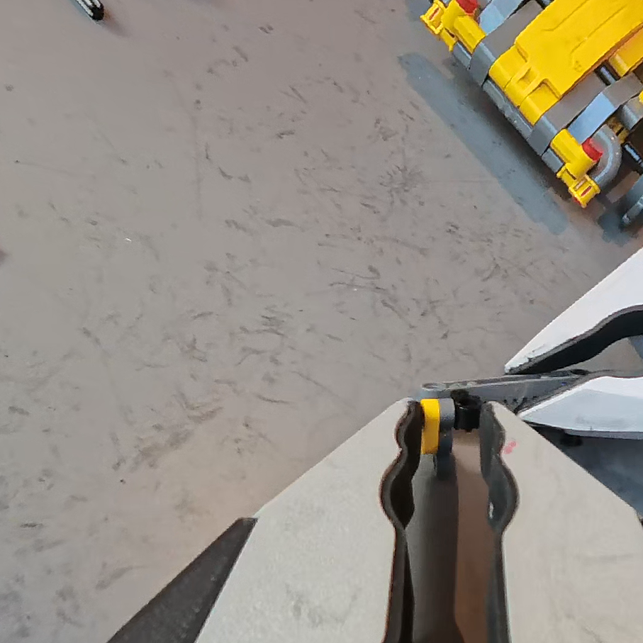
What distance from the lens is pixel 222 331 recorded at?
0.159m

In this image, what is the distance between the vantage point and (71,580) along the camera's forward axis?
0.119 metres

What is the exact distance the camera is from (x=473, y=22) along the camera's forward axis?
8.59 inches

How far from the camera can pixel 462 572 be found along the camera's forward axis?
139 millimetres

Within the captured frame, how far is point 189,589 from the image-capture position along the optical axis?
0.081 metres

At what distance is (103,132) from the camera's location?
181 mm

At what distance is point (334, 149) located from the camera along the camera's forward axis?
0.207 metres
